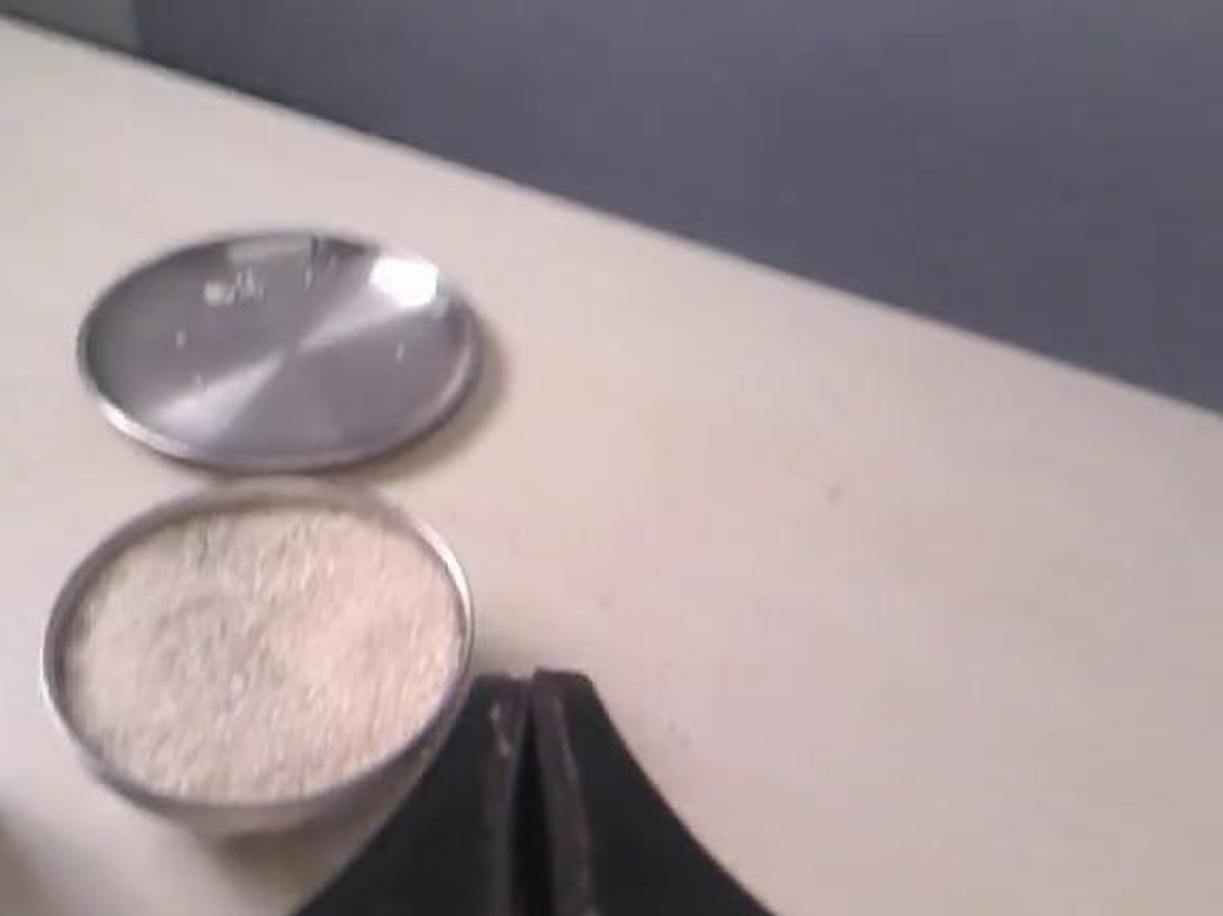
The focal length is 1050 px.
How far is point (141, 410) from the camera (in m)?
0.49
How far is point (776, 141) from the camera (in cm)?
81.1
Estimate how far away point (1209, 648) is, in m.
0.47
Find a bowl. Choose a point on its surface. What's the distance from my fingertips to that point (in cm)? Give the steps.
Where the fingertips would meet: at (533, 746), depth ≈ 12.0 cm
Bowl: at (216, 819), depth ≈ 30.4 cm
Forward = object depth - fingertip depth = 30.4 - 12.0 = 18.4 cm
Right of the fingertips ≈ -9.2 cm
Down from the fingertips ≈ 6.9 cm
Distance = √(forward² + right² + down²) = √(18.4² + (-9.2)² + 6.9²) = 21.7 cm
